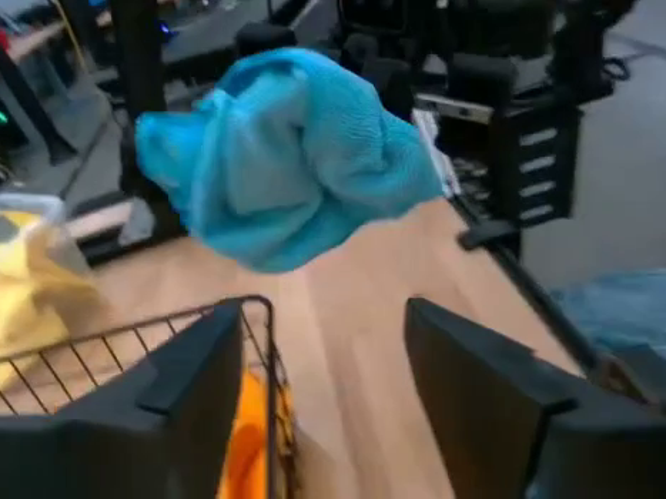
[request] how far away is the teal towel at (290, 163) from the camera in this shot
No need to be exact. Reply in plain English.
[reply] Roughly 19 centimeters.
[request] Please check if the fingers are aligned to the teal towel within 4.8 centimeters. (Y/N)
[reply] Y.
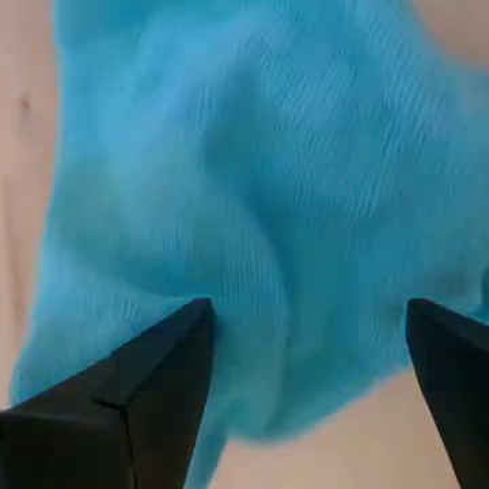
[request] how far away is the teal towel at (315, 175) from the camera in this shot
No need to be exact. Reply in plain English.
[reply] Roughly 12 centimeters.
[request] Please check if the fingers are aligned to the teal towel within 2 centimeters. (Y/N)
[reply] N.
